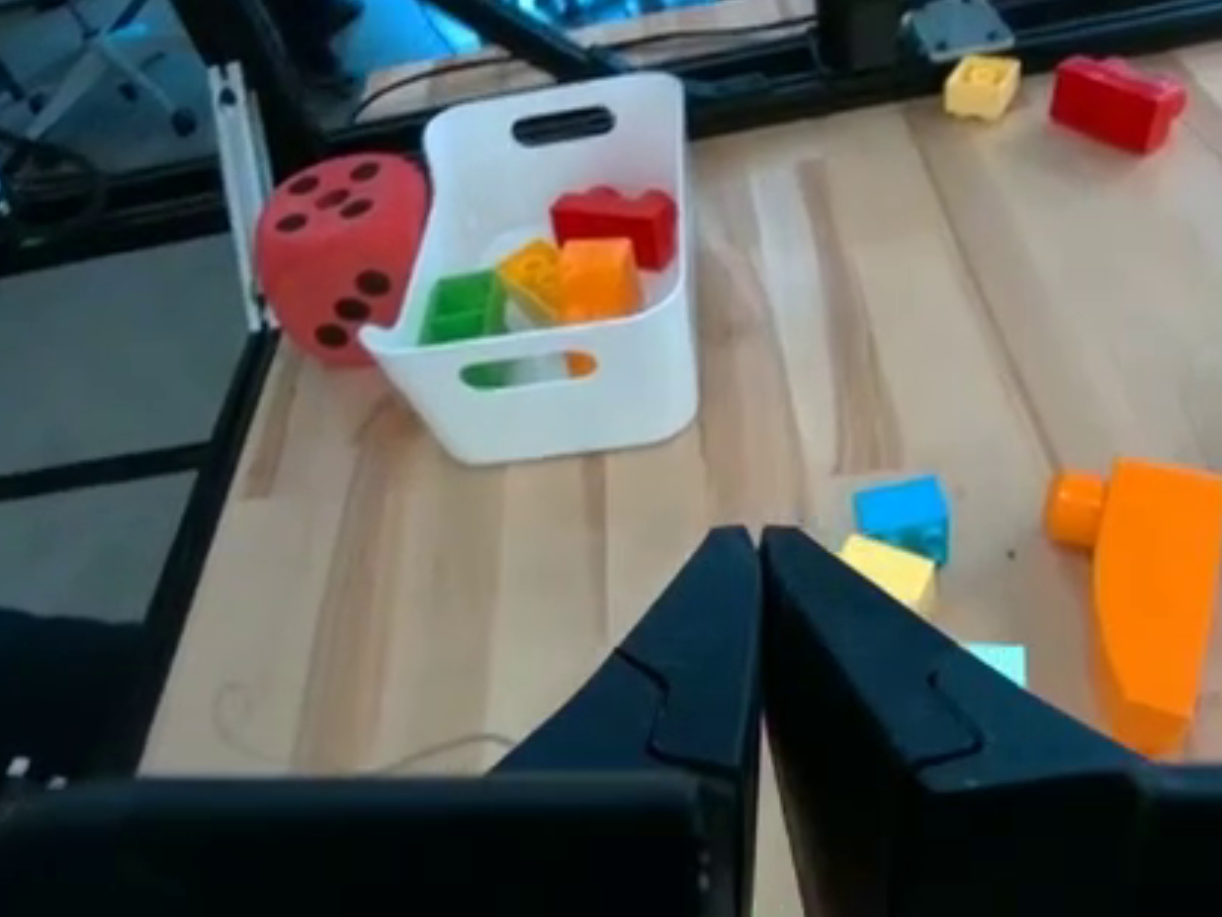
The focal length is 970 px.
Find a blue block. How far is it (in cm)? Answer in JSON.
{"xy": [900, 508], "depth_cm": 35.0}
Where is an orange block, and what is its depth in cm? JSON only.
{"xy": [1143, 514], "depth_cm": 33.0}
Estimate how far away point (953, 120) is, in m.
0.57
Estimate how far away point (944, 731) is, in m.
0.06
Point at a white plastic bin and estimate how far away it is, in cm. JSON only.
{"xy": [550, 416], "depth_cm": 41.9}
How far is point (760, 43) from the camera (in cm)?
63.2
